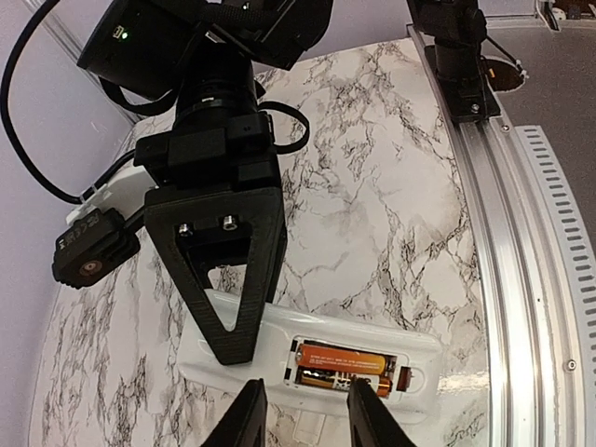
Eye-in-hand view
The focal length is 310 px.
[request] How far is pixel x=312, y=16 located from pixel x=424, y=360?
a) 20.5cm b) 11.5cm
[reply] a
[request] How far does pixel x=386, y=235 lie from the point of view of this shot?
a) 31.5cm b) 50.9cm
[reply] a
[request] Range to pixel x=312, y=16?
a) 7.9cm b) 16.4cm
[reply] b
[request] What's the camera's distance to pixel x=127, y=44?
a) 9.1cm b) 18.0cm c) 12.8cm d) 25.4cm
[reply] c
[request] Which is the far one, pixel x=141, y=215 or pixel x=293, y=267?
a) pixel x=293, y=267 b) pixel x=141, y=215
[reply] a
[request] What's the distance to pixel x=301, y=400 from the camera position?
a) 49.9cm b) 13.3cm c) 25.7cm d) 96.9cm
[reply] b
